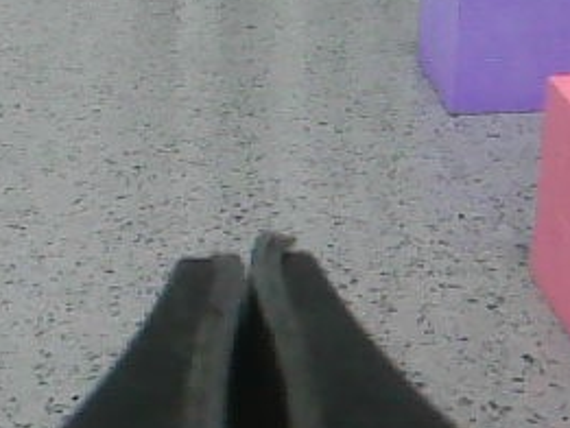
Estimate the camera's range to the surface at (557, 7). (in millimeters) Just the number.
382
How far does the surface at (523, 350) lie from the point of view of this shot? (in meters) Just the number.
0.273
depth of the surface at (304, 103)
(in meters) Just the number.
0.409
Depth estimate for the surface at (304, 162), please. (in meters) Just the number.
0.364
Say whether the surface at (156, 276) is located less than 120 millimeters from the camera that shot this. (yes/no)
No
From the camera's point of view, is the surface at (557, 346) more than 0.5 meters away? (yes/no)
No
